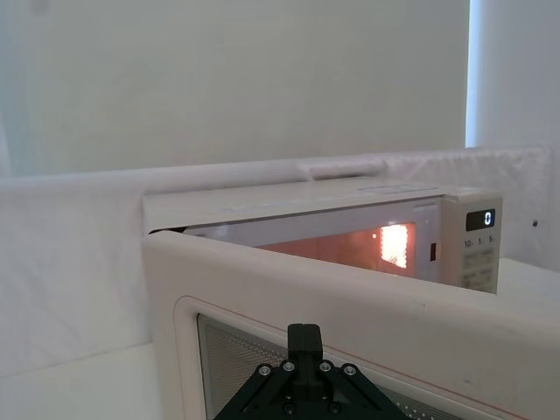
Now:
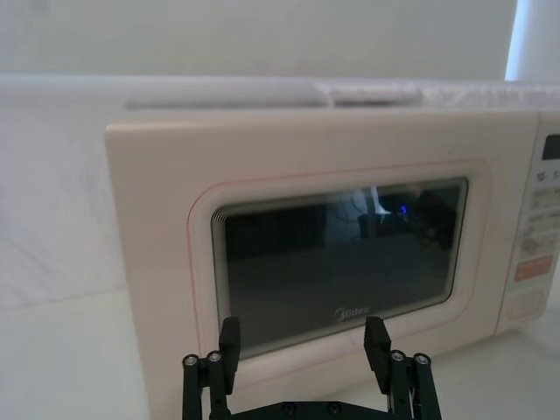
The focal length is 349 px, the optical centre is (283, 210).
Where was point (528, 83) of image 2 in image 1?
[479, 149]
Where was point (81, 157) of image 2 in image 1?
[107, 235]
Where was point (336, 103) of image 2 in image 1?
[314, 178]
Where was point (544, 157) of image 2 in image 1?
[467, 229]
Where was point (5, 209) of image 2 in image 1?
[44, 281]
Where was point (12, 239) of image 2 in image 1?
[48, 306]
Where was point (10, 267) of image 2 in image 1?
[44, 330]
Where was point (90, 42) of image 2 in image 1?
[114, 141]
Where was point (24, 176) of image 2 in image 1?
[60, 253]
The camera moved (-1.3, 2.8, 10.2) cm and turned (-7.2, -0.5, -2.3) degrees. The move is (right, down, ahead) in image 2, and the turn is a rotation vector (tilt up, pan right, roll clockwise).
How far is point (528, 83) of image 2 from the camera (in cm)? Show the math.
Match in image 1: (479, 149)
Lens distortion: small
With the camera's turn undone = (479, 149) rotated by (7.2, 0.5, 2.3) degrees = (492, 110)
Parallax in x = 492 − 528 = -36 px
Pixels from centre = 492 − 283 = 209 px
Depth = (focal length × move right − pixels from centre × move ahead) ÷ parallax = (349 × (-1.3) − 209 × 10.2) ÷ (-36) = (-453.7 − 2131.8) ÷ (-36) = -2585.5 ÷ (-36) = 71.8 cm
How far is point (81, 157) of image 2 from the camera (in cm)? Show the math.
Match in image 1: (107, 235)
Lens distortion: small
With the camera's turn undone = (107, 235) rotated by (7.2, 0.5, 2.3) degrees = (111, 184)
Parallax in x = 111 − 81 = 30 px
Pixels from centre = 111 − 283 = -172 px
Depth = (focal length × move right − pixels from centre × move ahead) ÷ parallax = (349 × (-1.3) − (-172) × 10.2) ÷ 30 = (-453.7 − (-1754.4)) ÷ 30 = 1300.7 ÷ 30 = 43.4 cm
